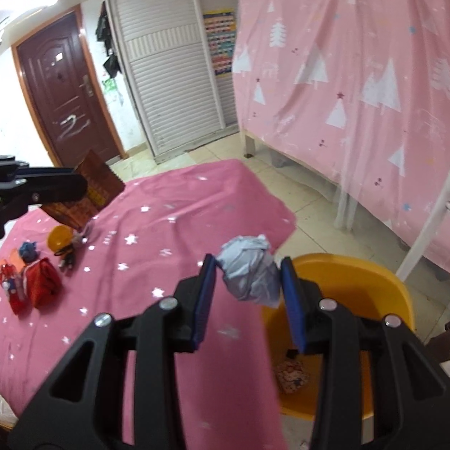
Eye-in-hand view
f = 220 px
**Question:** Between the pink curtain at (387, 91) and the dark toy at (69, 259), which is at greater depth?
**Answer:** The pink curtain sits farther back.

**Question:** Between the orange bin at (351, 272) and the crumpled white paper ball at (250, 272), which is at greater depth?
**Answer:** The orange bin sits farther back.

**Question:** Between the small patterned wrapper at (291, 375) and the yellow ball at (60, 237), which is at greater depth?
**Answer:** The small patterned wrapper sits farther back.

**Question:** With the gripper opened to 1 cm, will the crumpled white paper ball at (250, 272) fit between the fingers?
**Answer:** no

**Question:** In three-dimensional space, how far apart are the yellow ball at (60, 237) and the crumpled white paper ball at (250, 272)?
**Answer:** About 25.9 cm, straight-line.

